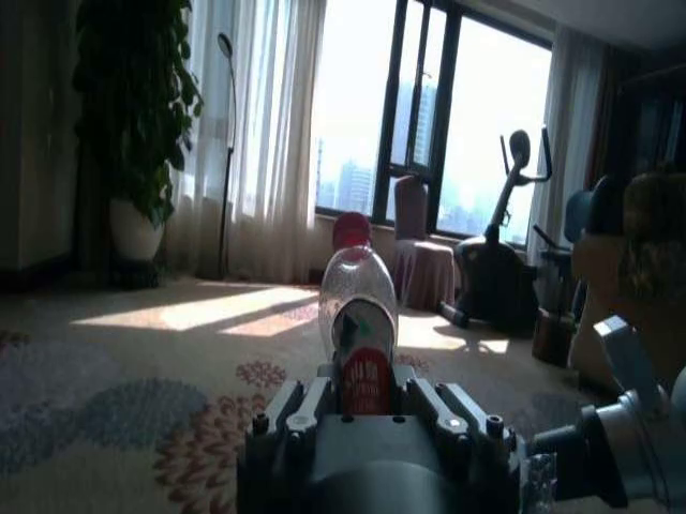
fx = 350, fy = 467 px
The depth at the point at <95, 111> is 6.7 ft.
The depth at the point at <582, 110> is 13.1 ft.
The depth at the point at <568, 404> is 5.6 ft.
The depth at the point at <433, 350> is 6.9 ft.
